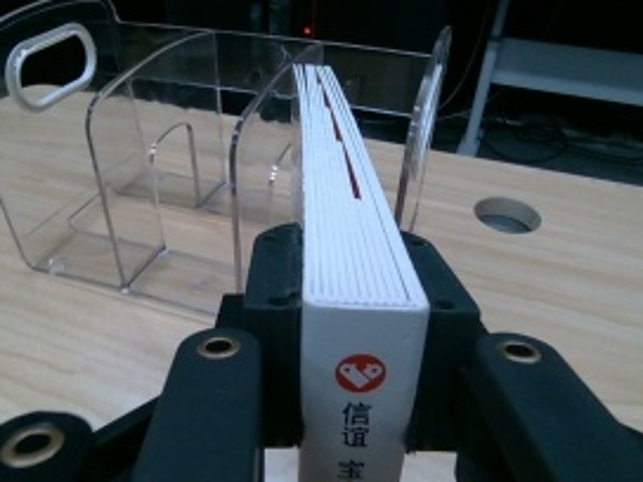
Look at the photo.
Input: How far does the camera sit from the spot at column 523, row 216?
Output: 42.0 cm, roughly.
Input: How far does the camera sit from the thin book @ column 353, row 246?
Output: 8.7 cm, roughly.
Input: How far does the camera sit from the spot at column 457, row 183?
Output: 44.1 cm, roughly.
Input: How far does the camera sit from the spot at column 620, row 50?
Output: 156.7 cm, roughly.
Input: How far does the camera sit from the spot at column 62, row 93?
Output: 33.2 cm, roughly.
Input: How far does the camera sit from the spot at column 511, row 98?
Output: 206.1 cm, roughly.
